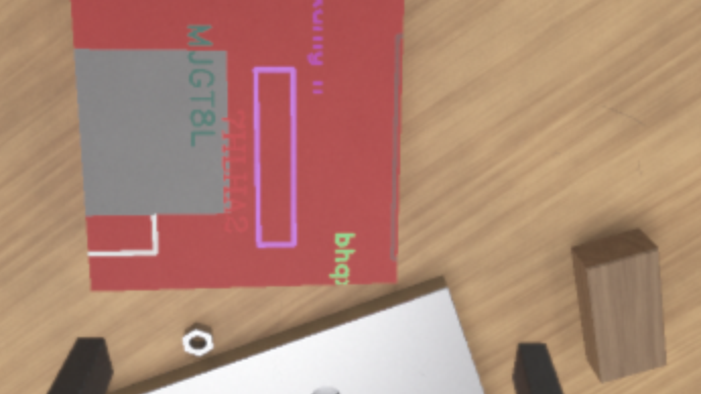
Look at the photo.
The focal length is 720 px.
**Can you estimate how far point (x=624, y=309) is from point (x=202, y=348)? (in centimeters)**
Around 20.2 cm.

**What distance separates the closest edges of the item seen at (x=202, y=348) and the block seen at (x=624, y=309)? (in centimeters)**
Around 17.7 cm.

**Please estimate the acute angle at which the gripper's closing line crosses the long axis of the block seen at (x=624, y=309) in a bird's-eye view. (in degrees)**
Around 75°.

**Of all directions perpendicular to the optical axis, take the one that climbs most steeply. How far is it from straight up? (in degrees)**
Around 63°.

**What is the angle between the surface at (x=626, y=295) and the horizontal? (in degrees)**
Around 0°.

